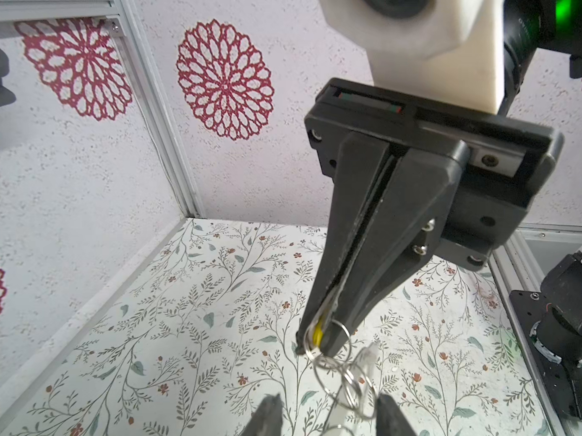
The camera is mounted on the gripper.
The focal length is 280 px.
Input: Where does the yellow key near (318, 334) sit relative to the end effector, in its frame, along all three axes?
Output: Left: 2 millimeters / up: 12 millimeters / forward: 21 millimeters
